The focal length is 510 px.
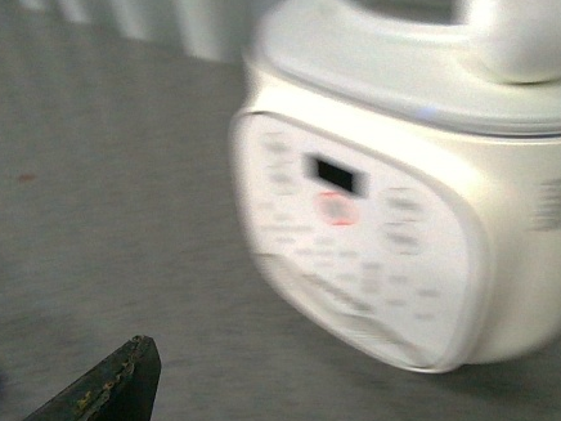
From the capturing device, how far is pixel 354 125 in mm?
213

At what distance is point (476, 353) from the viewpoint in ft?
0.833

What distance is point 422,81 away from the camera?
0.205 meters

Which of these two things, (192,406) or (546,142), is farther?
(192,406)

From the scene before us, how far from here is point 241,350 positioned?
32.6cm

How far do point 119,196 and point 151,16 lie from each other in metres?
0.387

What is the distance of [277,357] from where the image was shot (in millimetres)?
319

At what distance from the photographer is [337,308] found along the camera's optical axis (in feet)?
0.941

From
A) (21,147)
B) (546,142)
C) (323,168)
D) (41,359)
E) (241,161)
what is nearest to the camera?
(546,142)

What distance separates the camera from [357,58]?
0.750 feet

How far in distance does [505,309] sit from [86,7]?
82.4 centimetres

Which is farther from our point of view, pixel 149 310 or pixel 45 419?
pixel 149 310

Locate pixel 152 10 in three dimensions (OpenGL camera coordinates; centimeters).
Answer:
(-18.0, 28.2, -75.1)

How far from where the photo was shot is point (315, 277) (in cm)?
28.7

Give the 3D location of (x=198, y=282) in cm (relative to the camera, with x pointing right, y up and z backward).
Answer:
(-6.0, -5.3, -37.9)

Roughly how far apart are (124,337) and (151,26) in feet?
1.832

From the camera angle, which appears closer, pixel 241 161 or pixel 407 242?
pixel 407 242

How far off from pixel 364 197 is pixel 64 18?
34.34 inches

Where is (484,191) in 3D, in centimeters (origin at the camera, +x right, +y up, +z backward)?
(7.8, 0.7, -19.2)

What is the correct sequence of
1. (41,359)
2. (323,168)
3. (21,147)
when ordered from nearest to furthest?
(323,168) < (41,359) < (21,147)

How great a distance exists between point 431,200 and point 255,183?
11.5cm

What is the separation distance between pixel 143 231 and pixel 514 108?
32.3cm

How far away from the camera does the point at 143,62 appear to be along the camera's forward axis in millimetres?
733
